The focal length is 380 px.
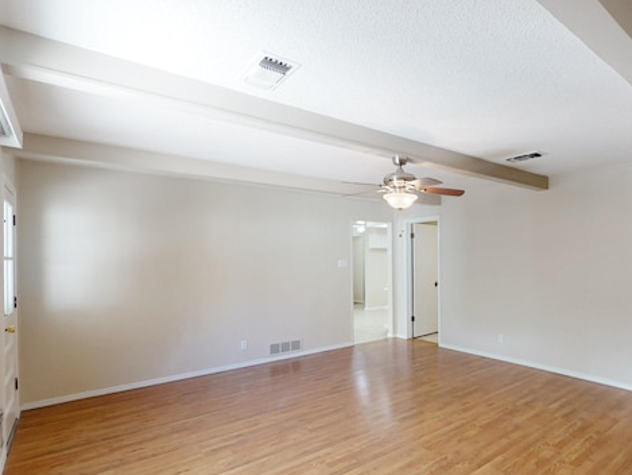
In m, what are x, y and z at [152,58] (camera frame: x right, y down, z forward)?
(-0.82, -0.91, 2.13)

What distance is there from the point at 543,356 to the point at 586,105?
345 cm

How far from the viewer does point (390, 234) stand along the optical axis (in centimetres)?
687

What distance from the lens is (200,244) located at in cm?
495

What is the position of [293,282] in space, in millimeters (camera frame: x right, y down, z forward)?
(-306, 670, 5672)

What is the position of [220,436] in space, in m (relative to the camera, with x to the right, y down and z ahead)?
(-0.78, 1.65, 3.23)

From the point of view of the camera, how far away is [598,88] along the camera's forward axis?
2.18 meters

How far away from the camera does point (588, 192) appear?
4.25 m

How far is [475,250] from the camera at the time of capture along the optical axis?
550cm

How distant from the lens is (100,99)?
8.95 feet

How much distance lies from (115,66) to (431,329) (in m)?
6.29

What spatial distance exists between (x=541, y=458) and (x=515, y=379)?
1.86 meters

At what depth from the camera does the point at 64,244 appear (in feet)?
13.7

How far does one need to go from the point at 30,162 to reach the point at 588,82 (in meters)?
4.74

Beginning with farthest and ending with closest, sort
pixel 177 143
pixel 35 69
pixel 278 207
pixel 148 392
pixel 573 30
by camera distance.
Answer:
1. pixel 278 207
2. pixel 148 392
3. pixel 177 143
4. pixel 35 69
5. pixel 573 30

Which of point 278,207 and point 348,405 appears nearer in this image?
point 348,405

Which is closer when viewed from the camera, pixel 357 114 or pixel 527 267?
pixel 357 114

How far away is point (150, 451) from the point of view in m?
3.04

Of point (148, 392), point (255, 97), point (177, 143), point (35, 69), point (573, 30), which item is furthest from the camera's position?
point (148, 392)

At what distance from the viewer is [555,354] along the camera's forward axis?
4.48 metres

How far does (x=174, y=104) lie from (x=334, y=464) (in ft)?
8.45

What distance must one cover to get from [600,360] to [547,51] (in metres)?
3.90

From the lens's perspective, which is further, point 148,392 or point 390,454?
point 148,392
